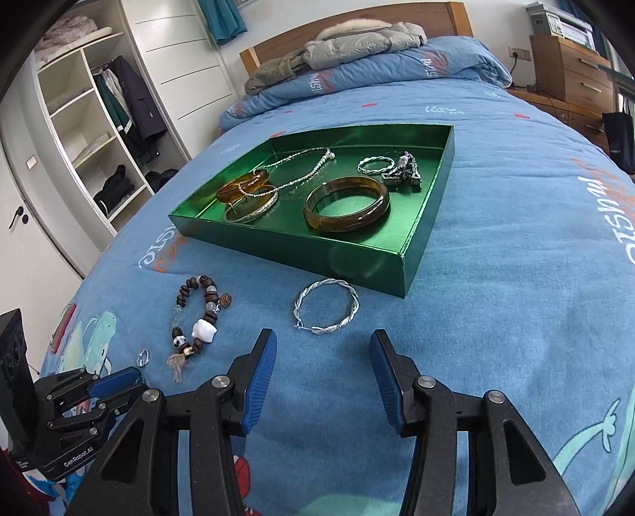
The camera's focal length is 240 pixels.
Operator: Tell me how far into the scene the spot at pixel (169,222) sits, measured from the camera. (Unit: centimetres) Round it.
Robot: 36 centimetres
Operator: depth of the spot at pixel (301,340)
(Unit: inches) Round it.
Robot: 5 inches
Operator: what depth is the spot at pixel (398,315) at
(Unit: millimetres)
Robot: 127 millimetres
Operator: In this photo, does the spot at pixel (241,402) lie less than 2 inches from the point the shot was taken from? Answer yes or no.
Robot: No
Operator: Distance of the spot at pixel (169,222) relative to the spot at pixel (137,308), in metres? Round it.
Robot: 0.20 metres
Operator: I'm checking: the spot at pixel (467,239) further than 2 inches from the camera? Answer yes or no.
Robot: Yes
